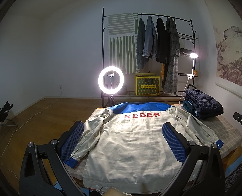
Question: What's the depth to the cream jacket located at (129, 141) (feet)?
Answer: About 1.5 ft from the camera.

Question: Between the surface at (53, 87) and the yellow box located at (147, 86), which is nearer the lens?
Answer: That would be the yellow box located at (147, 86).

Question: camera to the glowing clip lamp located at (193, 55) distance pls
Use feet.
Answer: Somewhere near 2.8 ft.

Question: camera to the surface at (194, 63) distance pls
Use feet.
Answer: Approximately 3.6 ft.

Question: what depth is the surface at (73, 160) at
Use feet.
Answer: It's 1.1 ft away.

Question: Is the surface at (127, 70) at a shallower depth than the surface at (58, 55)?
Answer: Yes

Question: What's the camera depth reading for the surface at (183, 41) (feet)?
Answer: Its depth is about 3.9 ft.

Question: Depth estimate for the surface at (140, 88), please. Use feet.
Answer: Around 4.3 ft.

